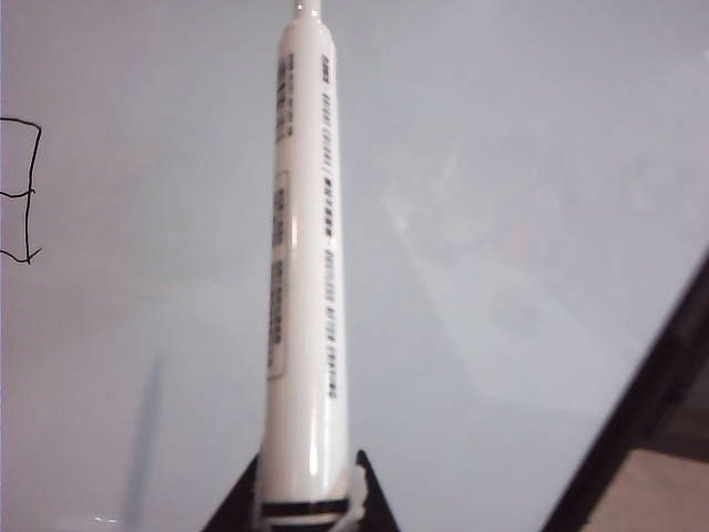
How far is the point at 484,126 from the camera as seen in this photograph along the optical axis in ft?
1.399

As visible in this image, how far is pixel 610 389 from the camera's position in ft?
1.770

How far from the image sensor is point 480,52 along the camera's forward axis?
1.308 feet

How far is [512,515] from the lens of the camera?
60.2cm

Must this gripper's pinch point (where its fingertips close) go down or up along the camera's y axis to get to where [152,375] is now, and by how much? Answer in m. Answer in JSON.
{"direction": "down", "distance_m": 0.073}

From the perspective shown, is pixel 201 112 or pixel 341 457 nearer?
pixel 341 457

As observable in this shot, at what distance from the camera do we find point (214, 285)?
0.470 meters

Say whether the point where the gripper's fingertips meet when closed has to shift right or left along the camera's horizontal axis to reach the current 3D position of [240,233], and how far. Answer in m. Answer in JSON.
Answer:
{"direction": "left", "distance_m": 0.098}

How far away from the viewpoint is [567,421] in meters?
0.553

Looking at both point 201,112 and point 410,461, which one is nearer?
point 201,112

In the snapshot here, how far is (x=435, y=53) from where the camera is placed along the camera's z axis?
398 millimetres

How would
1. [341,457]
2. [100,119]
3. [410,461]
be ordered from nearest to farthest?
[341,457]
[100,119]
[410,461]

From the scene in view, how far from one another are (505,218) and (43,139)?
0.395 meters

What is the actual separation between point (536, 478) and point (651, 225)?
31.1 cm

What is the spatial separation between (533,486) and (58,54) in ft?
2.069

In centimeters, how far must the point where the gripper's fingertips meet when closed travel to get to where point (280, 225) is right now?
4.6

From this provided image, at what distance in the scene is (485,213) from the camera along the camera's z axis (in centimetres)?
45.6

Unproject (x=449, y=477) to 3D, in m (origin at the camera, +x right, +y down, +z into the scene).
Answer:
(0.100, 0.242, 0.575)

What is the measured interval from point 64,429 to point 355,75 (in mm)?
457

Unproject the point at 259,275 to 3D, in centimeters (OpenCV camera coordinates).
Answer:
(-9.4, 1.0, 46.8)

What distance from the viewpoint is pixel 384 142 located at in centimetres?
42.7

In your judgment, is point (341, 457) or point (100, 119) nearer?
point (341, 457)

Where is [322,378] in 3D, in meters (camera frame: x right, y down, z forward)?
(-0.007, 0.021, 0.091)

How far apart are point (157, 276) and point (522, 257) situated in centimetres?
33.9

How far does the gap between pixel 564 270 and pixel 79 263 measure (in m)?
0.448

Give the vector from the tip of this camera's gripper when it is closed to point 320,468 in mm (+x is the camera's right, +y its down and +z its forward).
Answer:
(2, -3, -12)

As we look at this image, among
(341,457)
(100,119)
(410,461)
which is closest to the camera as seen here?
(341,457)
